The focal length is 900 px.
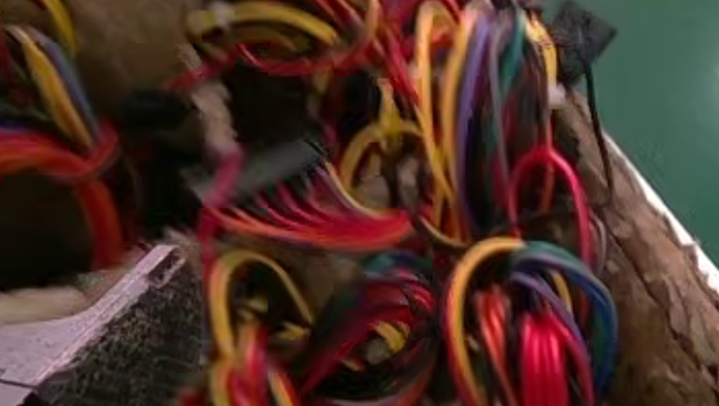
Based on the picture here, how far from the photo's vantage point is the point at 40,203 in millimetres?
305

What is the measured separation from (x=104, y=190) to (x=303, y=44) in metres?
0.077

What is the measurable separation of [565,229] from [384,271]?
4.5 centimetres

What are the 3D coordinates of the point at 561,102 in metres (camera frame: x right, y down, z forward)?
(0.050, -0.025, 0.219)

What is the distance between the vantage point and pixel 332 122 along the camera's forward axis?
28.2 centimetres

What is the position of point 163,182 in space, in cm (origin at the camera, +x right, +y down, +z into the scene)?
(-6.4, -0.7, 30.1)

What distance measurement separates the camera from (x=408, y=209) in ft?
0.822

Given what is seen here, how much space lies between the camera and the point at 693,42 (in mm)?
1474

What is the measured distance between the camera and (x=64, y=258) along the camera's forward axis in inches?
12.46

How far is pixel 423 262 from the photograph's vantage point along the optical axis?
9.05 inches

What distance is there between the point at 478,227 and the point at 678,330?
0.052 metres

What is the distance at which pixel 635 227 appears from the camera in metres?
0.214

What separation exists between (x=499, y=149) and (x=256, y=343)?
8.0 centimetres

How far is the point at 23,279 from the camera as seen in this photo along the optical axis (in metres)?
0.312

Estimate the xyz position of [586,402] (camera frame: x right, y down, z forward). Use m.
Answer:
(0.050, 0.044, 0.197)

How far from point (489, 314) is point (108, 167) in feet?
0.472

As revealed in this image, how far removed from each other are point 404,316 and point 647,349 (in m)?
0.060

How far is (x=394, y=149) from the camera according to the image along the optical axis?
265mm
